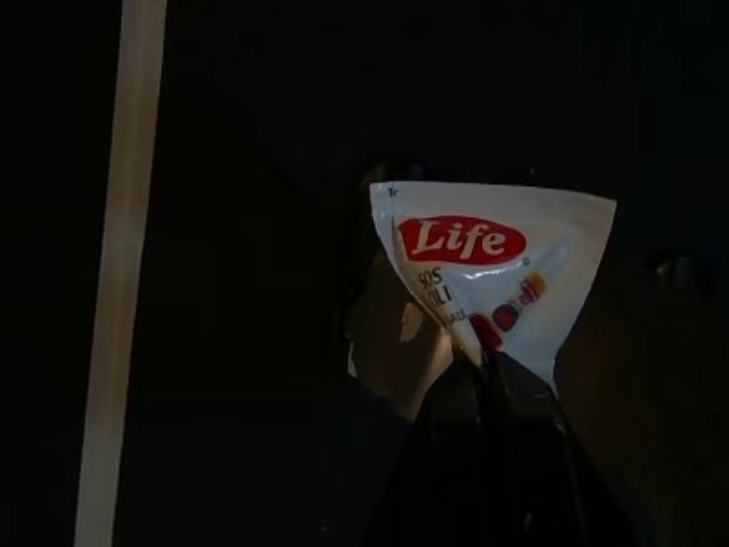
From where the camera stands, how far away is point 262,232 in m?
0.568

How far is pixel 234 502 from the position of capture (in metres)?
0.596

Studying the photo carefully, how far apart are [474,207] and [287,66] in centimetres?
44.7

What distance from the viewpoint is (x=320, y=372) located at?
579mm

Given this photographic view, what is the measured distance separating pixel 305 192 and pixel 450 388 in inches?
18.77

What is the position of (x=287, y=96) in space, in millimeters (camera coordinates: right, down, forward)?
(-56, -131, 551)

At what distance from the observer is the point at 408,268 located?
0.123 meters

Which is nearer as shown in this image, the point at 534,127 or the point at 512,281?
the point at 512,281

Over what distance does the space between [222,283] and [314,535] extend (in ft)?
0.734

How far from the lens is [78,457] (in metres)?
0.575

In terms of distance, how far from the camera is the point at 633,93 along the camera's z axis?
573 mm

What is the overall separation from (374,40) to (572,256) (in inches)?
17.93

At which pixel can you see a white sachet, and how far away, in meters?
[485,256], 0.123 meters

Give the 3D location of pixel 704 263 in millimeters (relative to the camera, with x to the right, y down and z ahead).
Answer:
(289, -9, 595)

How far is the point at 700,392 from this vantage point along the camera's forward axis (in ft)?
0.408

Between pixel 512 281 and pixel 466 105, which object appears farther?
pixel 466 105

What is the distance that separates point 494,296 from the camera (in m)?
0.119
